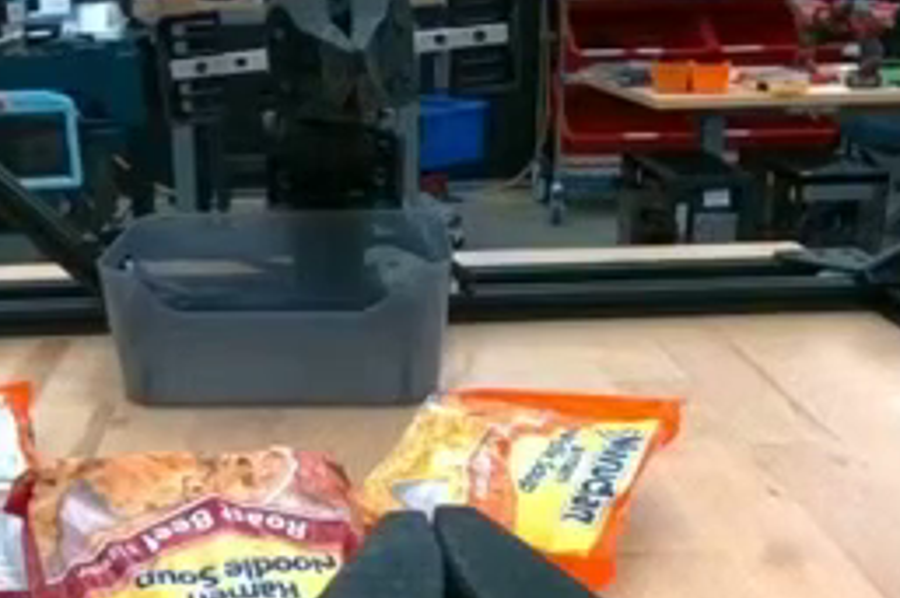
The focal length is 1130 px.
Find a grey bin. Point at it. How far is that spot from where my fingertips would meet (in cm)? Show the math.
Where the fingertips would meet: at (422, 551), depth ≈ 10.9 cm
Grey bin: at (257, 281), depth ≈ 68.5 cm
Forward = object depth - fingertip depth = 68.5 - 10.9 = 57.6 cm
Right of the fingertips ≈ -4.4 cm
Down from the fingertips ≈ -6.5 cm
Straight-line distance = sqrt(forward^2 + right^2 + down^2) = sqrt(57.6^2 + (-4.4)^2 + (-6.5)^2) = 58.1 cm
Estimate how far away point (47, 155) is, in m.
2.682
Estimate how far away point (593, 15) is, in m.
3.869
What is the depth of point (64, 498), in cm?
39.3
